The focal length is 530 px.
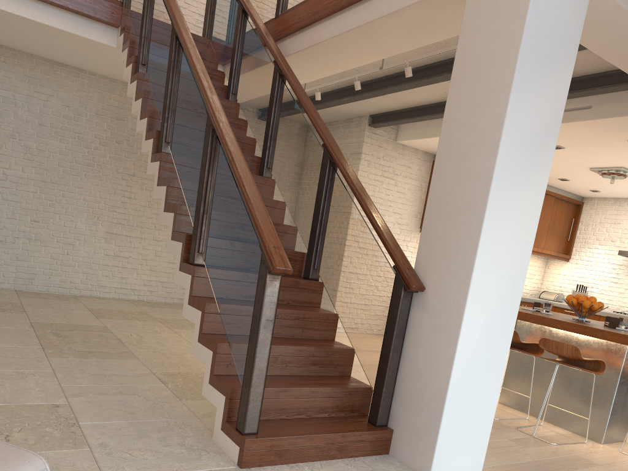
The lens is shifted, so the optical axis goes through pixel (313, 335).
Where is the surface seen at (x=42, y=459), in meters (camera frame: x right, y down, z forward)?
(-0.70, 0.32, 1.38)

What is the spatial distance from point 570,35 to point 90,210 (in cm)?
611

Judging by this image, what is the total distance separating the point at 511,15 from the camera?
268 centimetres

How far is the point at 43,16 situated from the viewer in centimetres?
522

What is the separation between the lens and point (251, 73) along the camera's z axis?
503 cm

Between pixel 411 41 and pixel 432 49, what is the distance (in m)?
0.65

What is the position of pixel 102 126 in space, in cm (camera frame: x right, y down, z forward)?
(-276, -273, 697)

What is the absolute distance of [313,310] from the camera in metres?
3.77

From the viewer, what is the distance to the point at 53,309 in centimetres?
604

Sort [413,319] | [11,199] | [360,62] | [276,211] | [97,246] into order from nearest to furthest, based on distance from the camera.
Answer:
[413,319] → [276,211] → [360,62] → [11,199] → [97,246]

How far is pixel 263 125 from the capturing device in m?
4.77

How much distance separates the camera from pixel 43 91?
654cm

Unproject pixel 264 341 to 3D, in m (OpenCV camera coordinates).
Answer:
(-0.25, 0.03, 2.69)

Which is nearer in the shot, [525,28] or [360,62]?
[525,28]

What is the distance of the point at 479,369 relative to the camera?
3.01 m

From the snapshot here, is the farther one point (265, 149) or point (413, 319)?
point (265, 149)

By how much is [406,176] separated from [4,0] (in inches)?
204

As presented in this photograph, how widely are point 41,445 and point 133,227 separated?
5.39 meters

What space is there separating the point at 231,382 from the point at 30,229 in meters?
5.19

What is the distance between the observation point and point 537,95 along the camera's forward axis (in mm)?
2762

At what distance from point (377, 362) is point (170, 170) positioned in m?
2.25

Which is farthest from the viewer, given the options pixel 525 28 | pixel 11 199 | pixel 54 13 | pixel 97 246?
pixel 97 246

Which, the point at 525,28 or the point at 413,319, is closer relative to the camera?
the point at 525,28
